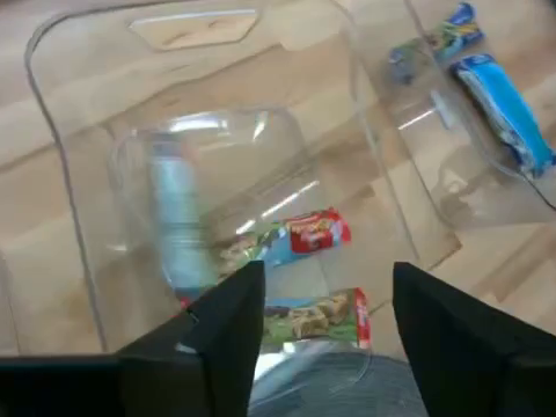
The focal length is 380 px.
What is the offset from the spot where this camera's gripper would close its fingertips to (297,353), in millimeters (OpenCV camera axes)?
(-1, 85, 161)

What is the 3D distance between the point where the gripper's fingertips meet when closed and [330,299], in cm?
16.6

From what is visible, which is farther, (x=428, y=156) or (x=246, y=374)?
(x=428, y=156)

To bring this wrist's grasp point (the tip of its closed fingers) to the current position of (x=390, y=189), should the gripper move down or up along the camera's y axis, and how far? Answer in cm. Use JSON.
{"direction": "up", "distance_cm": 3.6}

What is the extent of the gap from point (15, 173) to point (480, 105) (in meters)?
0.396

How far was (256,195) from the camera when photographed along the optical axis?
29.2 centimetres

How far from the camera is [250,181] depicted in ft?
0.964

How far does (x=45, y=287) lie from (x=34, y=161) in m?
0.088

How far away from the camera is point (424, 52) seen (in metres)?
0.351

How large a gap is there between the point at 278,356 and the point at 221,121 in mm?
184

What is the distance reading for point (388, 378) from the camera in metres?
0.278

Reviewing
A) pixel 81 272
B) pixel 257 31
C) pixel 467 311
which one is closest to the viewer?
pixel 467 311

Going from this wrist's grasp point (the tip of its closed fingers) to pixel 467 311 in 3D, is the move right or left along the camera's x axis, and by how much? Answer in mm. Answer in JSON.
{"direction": "right", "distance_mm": 22}

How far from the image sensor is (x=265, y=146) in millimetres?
303

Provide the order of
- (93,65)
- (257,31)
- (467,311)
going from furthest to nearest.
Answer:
(257,31)
(93,65)
(467,311)

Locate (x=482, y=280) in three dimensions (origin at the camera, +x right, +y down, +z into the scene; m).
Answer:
(0.176, 0.062, 0.313)

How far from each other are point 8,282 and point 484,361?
279mm

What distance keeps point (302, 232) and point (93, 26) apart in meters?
0.229

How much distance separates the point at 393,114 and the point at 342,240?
0.131m

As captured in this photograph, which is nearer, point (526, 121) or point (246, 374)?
point (246, 374)

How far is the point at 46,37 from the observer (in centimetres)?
28.8

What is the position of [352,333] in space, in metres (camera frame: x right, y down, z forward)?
(0.056, 0.094, 0.278)

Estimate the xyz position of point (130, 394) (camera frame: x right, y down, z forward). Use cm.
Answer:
(-1.4, 1.8, 3.7)

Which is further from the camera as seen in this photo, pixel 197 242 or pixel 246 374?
pixel 197 242

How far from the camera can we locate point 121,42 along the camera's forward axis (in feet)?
0.981

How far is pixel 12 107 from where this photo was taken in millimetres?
272

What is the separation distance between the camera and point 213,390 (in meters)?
0.062
